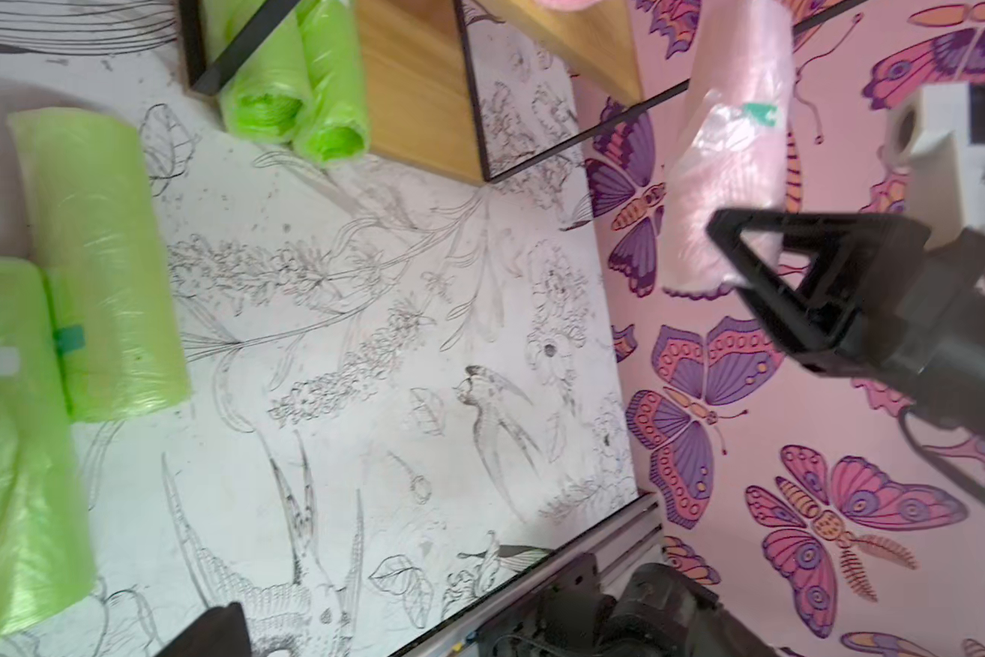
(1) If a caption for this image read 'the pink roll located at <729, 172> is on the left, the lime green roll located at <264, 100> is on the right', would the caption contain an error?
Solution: yes
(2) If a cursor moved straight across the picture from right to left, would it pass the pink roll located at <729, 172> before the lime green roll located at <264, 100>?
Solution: yes
